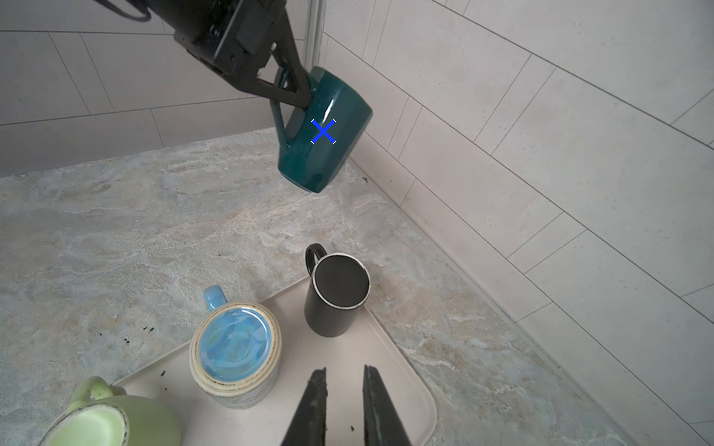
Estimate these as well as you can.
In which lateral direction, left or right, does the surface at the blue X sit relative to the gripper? Left
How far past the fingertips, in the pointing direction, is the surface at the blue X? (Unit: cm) 22.1 cm
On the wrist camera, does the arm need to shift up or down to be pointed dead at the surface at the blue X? Up
